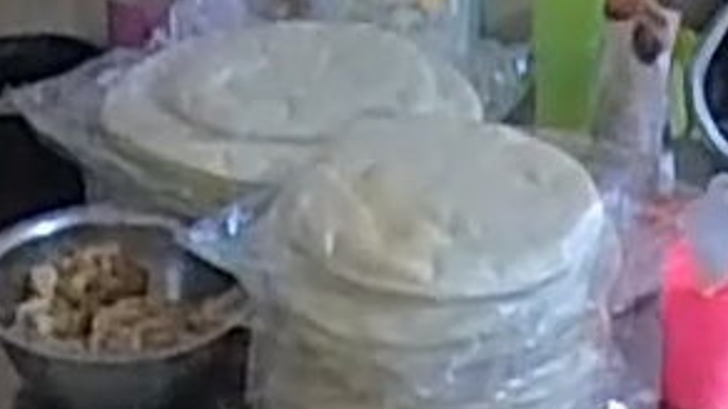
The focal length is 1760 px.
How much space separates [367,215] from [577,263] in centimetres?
14.3

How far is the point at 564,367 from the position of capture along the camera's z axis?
1152 millimetres

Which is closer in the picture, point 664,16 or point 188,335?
point 188,335

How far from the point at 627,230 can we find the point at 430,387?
23.6 cm

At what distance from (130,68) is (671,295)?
1.472 ft

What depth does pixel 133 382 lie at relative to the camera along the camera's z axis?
1154 mm

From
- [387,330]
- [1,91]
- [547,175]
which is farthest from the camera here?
[1,91]

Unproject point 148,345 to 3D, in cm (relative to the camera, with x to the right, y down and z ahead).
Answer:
(-14.4, 9.4, 119.1)

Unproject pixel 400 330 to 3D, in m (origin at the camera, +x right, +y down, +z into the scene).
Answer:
(0.022, 0.076, 1.066)

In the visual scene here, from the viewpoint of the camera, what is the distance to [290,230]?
1.110 m

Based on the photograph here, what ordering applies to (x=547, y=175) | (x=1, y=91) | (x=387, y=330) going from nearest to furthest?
(x=387, y=330) → (x=547, y=175) → (x=1, y=91)

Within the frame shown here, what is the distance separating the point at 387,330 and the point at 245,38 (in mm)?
458

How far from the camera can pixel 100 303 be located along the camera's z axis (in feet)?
4.222

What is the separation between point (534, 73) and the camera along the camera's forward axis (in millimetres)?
1533

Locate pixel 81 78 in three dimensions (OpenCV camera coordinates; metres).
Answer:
(-0.209, -0.093, 1.342)

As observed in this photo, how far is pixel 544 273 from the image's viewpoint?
1110 mm

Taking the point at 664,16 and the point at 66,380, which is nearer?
the point at 66,380

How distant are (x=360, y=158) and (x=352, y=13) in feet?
1.088

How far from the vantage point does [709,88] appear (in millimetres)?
1628

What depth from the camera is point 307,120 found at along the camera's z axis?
133.0 centimetres

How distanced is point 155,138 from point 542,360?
339 millimetres

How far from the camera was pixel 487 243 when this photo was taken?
111.4cm

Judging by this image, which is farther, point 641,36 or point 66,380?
point 641,36
